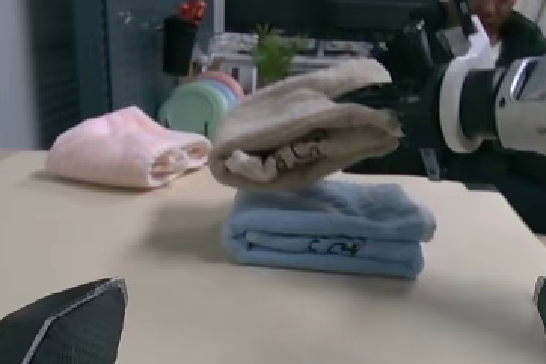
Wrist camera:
Please check if the cloth @ [287, 138]'s width goes beyond 5 centimetres. Reply YES or NO.

YES

Please report the distance between the lens and the towel @ [338, 225]. I need it in cm. No need to be exact.

45 centimetres

